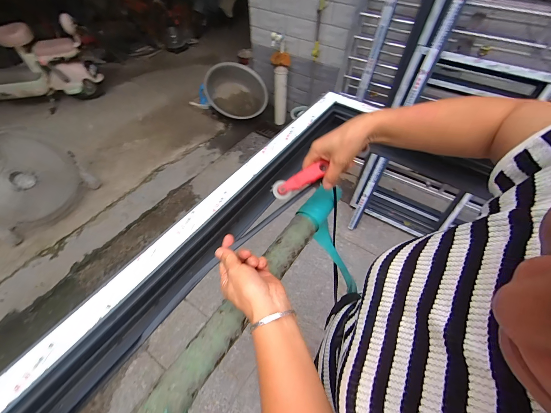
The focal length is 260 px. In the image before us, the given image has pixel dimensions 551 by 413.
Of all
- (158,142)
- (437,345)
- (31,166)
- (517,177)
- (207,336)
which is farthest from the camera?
(158,142)

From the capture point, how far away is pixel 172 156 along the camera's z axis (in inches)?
82.78

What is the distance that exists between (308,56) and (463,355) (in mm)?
2342

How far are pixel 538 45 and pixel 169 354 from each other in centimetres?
253.2

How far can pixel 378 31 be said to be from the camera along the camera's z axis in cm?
157.6

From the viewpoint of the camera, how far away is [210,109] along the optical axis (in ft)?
8.20

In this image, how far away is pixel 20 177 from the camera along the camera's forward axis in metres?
1.47

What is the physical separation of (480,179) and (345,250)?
1183 mm

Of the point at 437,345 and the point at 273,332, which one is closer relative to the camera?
the point at 437,345

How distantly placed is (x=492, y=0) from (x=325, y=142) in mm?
1808

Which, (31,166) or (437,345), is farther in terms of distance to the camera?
(31,166)

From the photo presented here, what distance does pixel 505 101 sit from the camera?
36.0cm

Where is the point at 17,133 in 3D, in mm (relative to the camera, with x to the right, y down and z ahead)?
(-1453, -413, 1441)

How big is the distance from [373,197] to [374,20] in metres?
1.18

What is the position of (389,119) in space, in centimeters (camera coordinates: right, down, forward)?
(17.7, -13.6, 39.6)

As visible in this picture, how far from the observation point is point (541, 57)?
1.40 meters

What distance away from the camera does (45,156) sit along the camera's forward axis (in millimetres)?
1528

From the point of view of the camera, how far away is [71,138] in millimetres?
2157

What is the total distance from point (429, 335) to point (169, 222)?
1.73m

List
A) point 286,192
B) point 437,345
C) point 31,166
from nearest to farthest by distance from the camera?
point 437,345 < point 286,192 < point 31,166

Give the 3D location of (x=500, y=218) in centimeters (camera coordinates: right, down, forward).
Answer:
(21.1, 1.1, 24.0)

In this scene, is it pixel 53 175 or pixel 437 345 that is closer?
pixel 437 345

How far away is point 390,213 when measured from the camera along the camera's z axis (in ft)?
5.90
